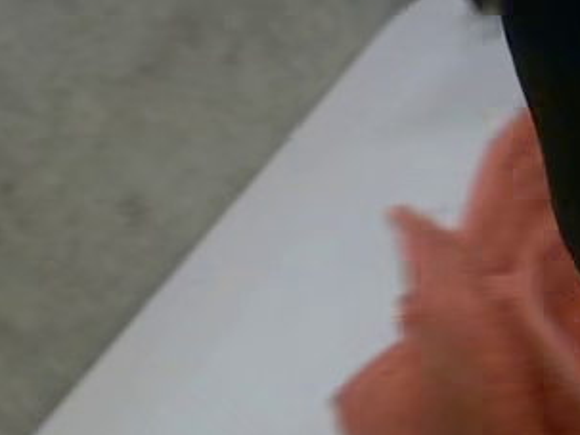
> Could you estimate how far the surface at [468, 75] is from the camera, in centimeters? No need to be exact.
about 59 centimeters
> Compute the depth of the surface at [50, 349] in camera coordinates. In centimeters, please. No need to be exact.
about 64 centimeters
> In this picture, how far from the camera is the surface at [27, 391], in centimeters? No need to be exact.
about 63 centimeters
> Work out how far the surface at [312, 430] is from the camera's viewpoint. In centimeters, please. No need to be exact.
about 35 centimeters
